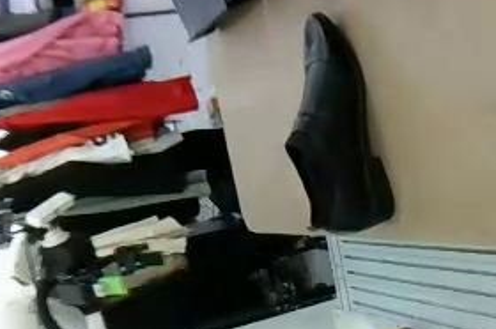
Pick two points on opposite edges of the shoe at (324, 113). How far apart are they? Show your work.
Actual size ≈ 25.3 cm
Edge pixels: (304, 35), (354, 231)
Size in pixels = √((354 − 304)² + (231 − 35)²) = 202 px
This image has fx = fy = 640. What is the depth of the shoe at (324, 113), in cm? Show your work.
Distance from the camera = focal length × actual size / size in pixels = 640 × 25.3 / 202 = 80.2 cm
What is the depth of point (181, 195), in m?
2.319
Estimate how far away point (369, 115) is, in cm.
76.4
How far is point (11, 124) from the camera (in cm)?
185.7
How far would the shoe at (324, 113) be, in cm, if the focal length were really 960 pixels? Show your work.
Distance from the camera = focal length × actual size / size in pixels = 960 × 25.3 / 202 = 120.2 cm
